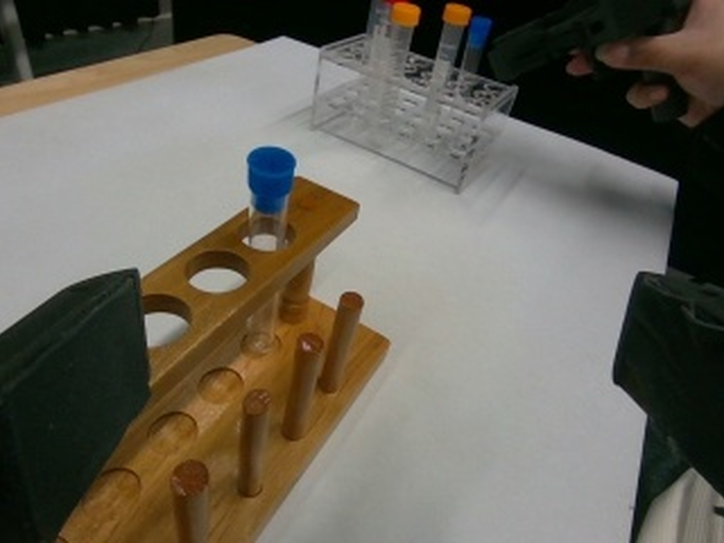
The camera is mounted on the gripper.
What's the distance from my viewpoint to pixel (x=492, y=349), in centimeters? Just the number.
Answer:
28.6
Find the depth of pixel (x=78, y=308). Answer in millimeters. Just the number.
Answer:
67
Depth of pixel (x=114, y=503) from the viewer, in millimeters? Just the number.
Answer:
171
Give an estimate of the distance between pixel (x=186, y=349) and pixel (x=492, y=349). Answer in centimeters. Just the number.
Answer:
19.2
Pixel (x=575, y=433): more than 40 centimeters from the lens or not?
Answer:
Nope.
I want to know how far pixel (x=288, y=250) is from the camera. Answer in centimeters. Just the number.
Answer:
18.6
